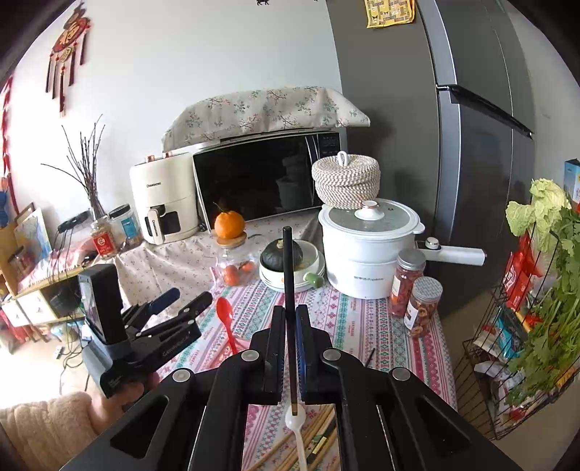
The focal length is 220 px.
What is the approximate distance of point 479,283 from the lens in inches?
27.83

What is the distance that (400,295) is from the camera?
0.41 metres

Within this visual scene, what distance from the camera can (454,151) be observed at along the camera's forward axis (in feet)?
1.30

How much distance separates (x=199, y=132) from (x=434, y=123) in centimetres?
61.5

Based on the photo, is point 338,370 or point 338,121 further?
point 338,121

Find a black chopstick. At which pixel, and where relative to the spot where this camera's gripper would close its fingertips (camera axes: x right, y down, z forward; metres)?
(288,268), offset (-0.003, -0.028, 0.007)

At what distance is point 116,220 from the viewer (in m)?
0.61

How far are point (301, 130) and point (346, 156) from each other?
0.18 m

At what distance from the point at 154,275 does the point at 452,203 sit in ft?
3.18

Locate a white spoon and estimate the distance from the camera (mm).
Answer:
[297,435], 259 mm

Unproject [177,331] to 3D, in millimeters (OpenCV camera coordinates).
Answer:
(-112, 75, 190)

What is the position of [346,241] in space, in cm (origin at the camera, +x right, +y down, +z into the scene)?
(10.7, -2.7, 43.0)

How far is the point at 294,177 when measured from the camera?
0.65 m

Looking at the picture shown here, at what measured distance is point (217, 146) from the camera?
0.54m

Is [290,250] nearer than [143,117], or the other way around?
[290,250]

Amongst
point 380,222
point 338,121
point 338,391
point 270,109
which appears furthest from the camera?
point 338,121

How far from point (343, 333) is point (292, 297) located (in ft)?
1.14

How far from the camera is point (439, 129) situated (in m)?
0.41

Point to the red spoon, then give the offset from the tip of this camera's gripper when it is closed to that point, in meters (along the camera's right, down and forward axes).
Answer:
(225, 319), offset (-0.107, 0.067, 0.207)

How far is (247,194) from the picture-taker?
2.087 ft
